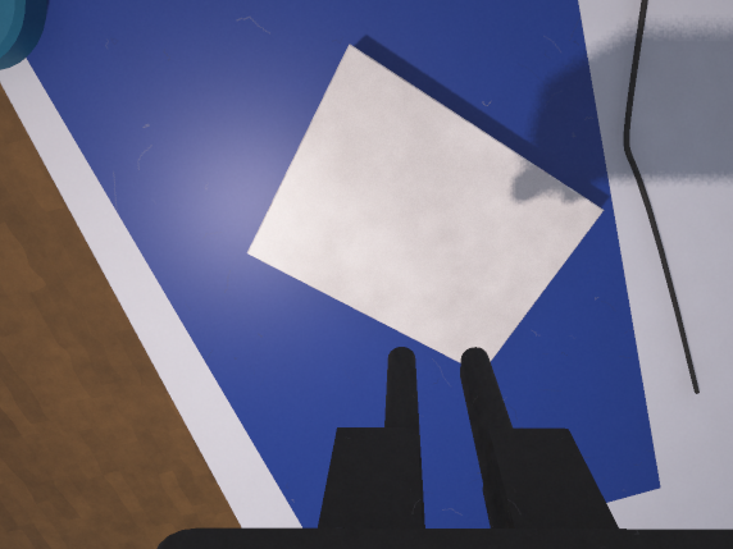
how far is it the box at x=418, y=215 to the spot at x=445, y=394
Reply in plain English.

They're about 15.0 cm apart.

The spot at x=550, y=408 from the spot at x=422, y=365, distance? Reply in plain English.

Around 11.1 cm, point to point.

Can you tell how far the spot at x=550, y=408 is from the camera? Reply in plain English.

That's 36.5 cm.

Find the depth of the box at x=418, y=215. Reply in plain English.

29.4 cm, roughly.

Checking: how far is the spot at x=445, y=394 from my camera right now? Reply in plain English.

About 36.3 cm.

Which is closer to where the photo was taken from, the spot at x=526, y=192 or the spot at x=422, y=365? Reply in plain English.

The spot at x=526, y=192, it seems.

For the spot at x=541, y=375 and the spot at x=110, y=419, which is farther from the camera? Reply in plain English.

The spot at x=110, y=419 lies farther out.

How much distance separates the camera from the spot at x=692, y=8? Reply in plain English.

It's roughly 27.0 cm from the lens.

